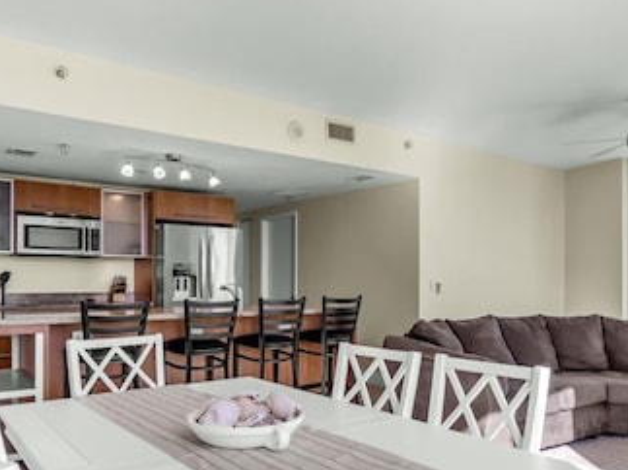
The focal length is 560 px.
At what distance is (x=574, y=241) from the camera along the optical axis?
6.63m

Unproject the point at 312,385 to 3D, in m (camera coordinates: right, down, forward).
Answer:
(0.00, 1.40, 5.10)

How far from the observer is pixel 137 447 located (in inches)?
57.8

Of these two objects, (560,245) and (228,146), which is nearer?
(228,146)

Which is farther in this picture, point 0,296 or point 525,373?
point 0,296

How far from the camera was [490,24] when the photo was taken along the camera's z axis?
3.09 meters

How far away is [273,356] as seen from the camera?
4596 mm

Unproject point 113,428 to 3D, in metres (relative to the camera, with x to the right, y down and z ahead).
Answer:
(-0.58, 0.57, 1.66)

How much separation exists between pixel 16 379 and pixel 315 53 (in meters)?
3.00

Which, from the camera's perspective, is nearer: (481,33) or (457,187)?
(481,33)

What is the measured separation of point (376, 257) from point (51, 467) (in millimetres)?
4793

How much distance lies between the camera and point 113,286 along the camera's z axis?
646 centimetres

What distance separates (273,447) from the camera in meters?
1.43

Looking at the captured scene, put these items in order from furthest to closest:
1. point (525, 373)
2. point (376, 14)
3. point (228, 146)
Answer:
point (228, 146) > point (376, 14) > point (525, 373)

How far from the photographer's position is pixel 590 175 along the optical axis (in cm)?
652

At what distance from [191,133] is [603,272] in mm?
4803

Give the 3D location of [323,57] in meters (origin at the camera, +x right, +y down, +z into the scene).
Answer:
(0.08, -1.10, 3.61)

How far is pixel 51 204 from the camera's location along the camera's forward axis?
5.94 meters

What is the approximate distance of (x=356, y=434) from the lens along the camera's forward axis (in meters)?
1.57

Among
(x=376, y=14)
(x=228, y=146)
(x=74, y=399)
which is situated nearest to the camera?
(x=74, y=399)

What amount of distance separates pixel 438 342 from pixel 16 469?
3.74 metres

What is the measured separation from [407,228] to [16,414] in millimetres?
4219

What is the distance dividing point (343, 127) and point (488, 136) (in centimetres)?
151
